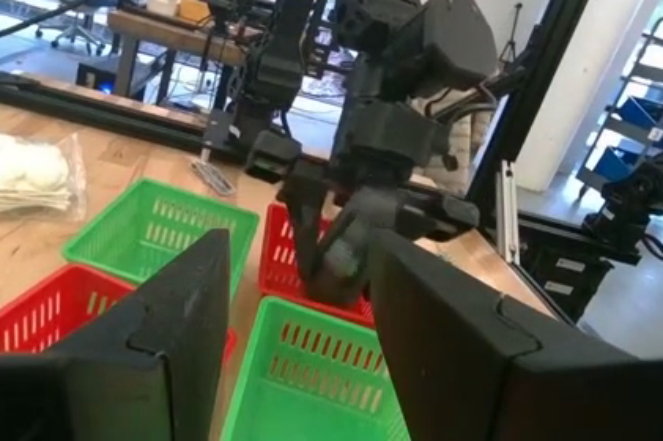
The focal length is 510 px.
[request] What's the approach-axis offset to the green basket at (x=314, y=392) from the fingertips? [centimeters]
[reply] 17.0
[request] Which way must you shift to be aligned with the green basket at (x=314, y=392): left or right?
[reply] right
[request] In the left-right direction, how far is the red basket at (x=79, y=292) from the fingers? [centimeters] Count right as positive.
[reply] -12.2
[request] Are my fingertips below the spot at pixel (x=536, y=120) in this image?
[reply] yes
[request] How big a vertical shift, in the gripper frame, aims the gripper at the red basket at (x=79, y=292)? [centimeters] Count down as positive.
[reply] 12.7
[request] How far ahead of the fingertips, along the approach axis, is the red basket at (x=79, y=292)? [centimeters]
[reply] 17.0
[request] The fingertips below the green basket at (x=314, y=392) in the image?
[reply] no
